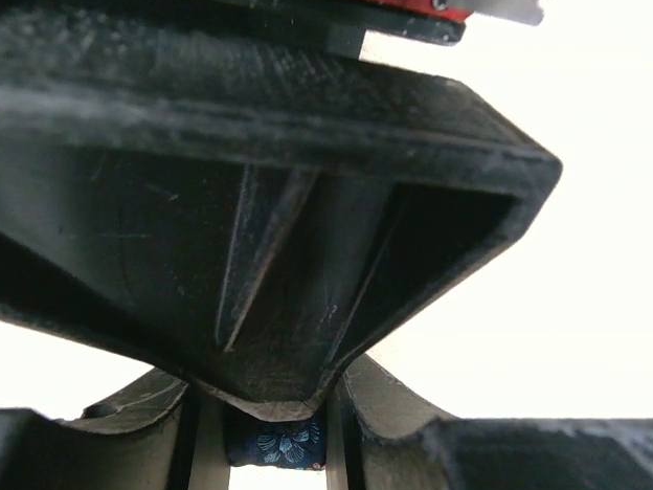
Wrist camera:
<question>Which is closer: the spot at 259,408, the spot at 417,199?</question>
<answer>the spot at 417,199</answer>
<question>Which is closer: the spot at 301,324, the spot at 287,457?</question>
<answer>the spot at 301,324</answer>
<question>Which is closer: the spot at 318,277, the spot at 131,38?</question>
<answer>the spot at 131,38</answer>
